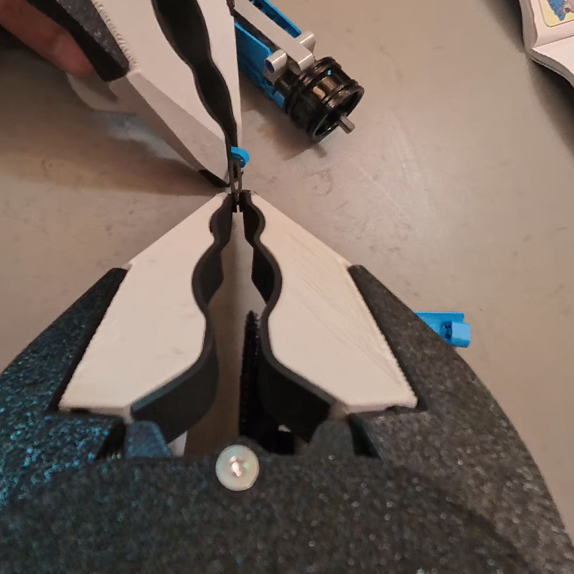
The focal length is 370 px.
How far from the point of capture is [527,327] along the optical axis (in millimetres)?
185

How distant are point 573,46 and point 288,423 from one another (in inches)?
9.24

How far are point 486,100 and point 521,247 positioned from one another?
7.6 cm

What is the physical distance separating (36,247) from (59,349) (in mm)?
107

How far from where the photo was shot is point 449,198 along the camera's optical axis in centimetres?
18.2

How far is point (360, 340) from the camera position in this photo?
3.15 inches

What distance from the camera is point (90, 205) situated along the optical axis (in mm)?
153

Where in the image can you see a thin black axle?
(236, 183)

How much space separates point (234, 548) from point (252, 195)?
100mm

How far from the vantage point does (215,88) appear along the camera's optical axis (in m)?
0.134

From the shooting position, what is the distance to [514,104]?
0.190m

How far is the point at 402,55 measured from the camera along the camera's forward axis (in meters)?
0.182

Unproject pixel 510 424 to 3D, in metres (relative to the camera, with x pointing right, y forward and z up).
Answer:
(0.036, 0.070, -0.021)

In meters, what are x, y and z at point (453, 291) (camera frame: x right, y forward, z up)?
(0.074, 0.180, 0.001)

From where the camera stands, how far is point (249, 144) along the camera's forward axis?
0.547 ft
